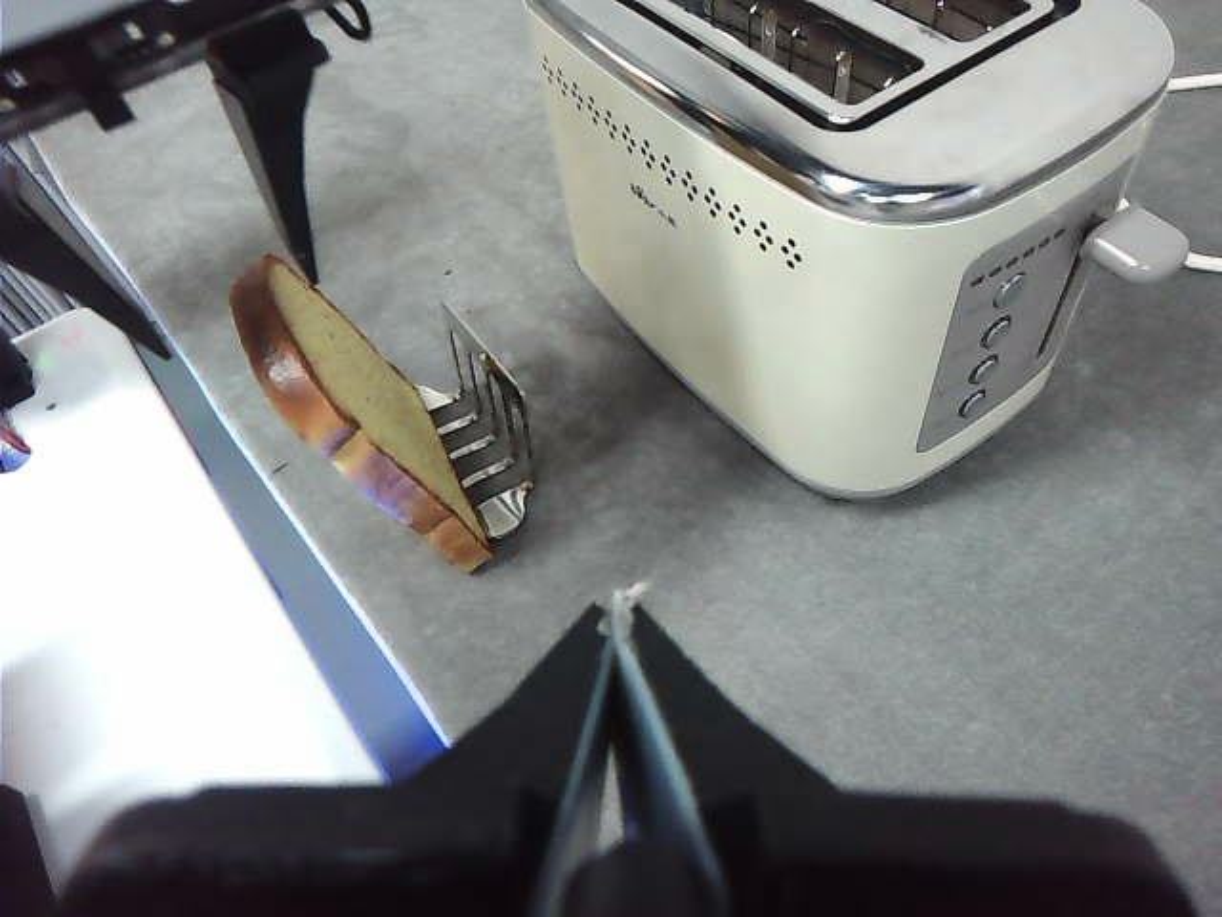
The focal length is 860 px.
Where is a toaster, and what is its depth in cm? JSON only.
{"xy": [841, 230], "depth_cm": 27.1}
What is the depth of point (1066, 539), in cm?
38.0
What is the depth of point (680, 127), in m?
0.306
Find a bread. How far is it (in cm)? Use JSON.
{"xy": [354, 409], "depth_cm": 31.3}
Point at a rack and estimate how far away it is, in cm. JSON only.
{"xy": [487, 430], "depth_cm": 44.4}
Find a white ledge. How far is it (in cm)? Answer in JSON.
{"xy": [134, 575], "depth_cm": 41.9}
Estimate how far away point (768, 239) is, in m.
0.300
